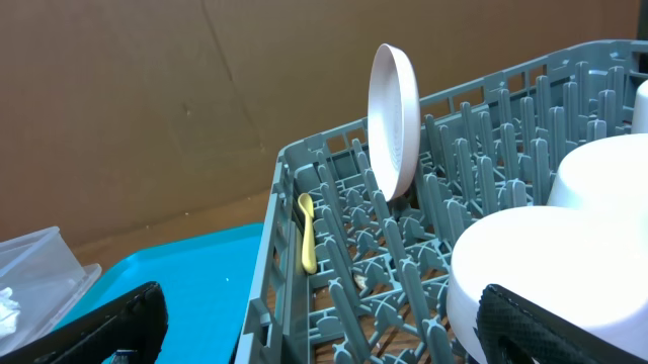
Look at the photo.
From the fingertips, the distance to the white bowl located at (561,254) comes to 16.3 cm.
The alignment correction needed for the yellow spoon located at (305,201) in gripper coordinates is 2.5 cm to the left and 15.2 cm down.
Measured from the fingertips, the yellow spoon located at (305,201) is 37.7 cm away.
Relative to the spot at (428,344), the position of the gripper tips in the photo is higher.
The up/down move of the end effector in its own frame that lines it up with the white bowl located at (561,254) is 4.3 cm down.
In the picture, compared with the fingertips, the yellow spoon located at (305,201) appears higher.
